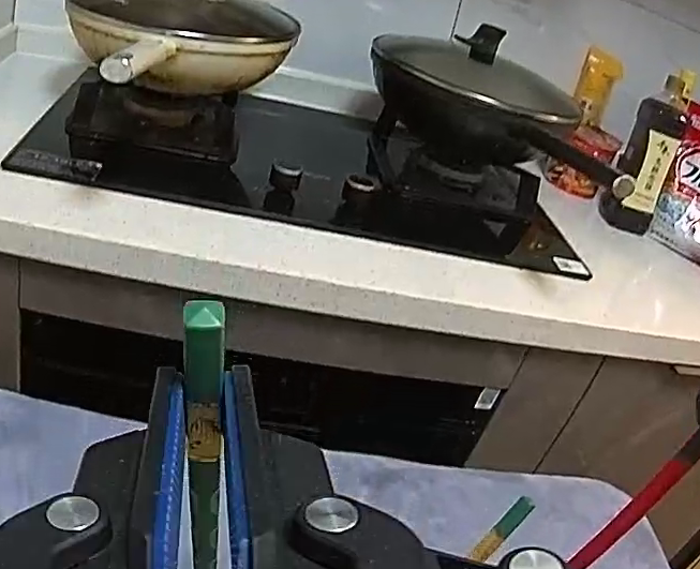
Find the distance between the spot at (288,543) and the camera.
about 79 millimetres

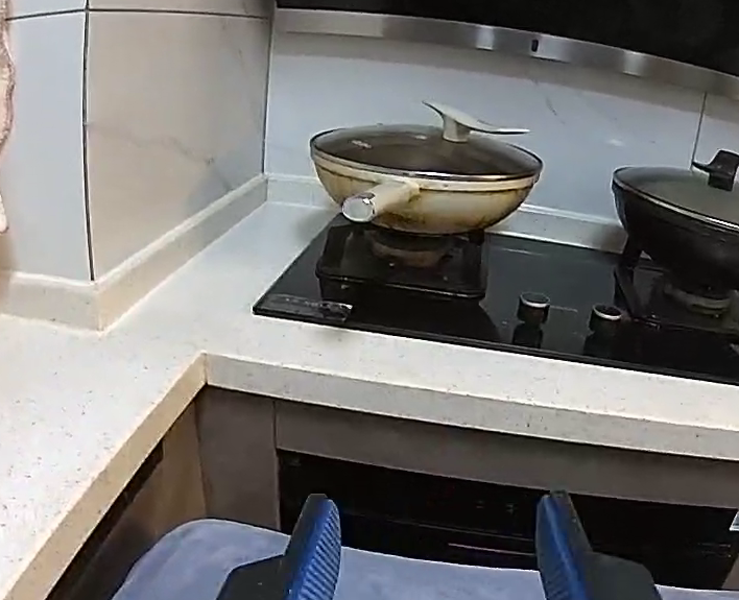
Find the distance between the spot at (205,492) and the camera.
about 780 millimetres

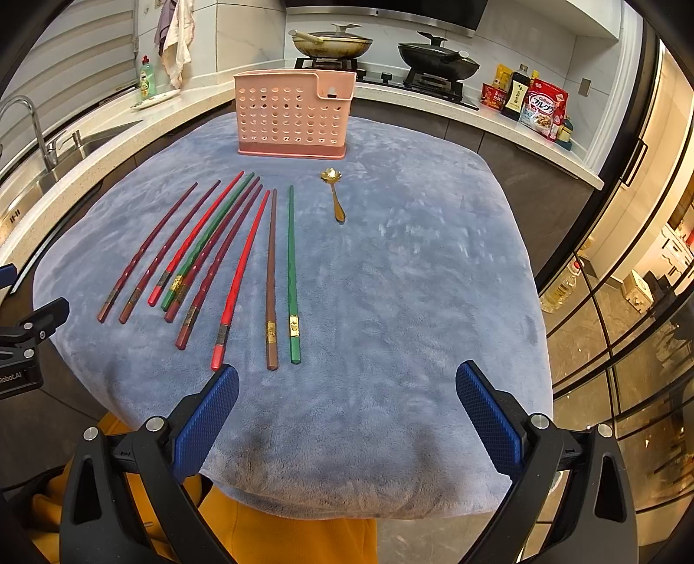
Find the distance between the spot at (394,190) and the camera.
about 357 millimetres

